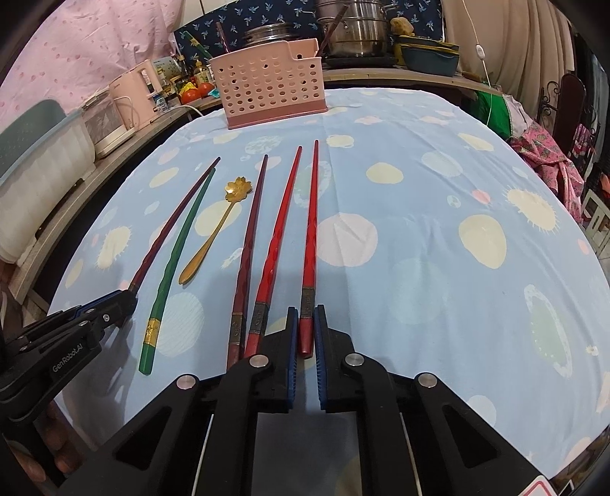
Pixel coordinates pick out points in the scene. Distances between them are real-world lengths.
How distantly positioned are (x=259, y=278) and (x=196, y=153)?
28.0 cm

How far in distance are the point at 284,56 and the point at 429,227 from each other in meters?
0.345

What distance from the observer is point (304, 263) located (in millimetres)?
150

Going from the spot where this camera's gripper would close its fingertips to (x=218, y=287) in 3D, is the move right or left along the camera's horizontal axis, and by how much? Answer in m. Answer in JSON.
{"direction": "left", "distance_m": 0.060}

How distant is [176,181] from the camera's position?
270 mm

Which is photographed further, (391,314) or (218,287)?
(218,287)

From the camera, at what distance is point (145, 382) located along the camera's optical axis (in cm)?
11.0

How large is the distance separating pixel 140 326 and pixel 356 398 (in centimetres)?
15.9

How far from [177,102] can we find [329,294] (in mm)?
1112

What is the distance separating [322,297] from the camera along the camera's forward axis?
13.4cm

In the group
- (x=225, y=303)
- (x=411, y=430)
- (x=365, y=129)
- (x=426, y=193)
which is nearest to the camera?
(x=411, y=430)

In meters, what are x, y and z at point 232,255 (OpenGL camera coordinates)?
(-0.053, 0.001, -0.166)

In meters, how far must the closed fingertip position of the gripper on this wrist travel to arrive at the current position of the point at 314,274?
0.029

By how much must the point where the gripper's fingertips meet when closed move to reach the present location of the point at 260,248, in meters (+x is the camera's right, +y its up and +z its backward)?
(-0.033, 0.042, -0.036)

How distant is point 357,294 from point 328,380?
70 mm

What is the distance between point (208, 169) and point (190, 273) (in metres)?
0.170

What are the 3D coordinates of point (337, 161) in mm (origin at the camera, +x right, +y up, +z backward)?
(31, 96, -224)

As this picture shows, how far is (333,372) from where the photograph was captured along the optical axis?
70mm

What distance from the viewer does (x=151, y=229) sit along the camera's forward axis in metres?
0.211

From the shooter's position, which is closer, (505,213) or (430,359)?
(430,359)

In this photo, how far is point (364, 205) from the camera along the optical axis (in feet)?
0.579

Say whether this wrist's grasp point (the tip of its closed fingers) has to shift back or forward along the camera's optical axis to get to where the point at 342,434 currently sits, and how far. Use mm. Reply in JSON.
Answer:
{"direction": "back", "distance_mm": 45}

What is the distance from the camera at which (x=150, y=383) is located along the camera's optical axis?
10.9 centimetres

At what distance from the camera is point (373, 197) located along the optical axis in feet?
0.593

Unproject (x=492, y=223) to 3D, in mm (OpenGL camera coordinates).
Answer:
(148, 26, -144)

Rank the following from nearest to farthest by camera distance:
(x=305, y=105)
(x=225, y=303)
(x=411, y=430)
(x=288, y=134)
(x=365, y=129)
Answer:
(x=411, y=430)
(x=225, y=303)
(x=365, y=129)
(x=288, y=134)
(x=305, y=105)

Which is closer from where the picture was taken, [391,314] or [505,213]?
[391,314]
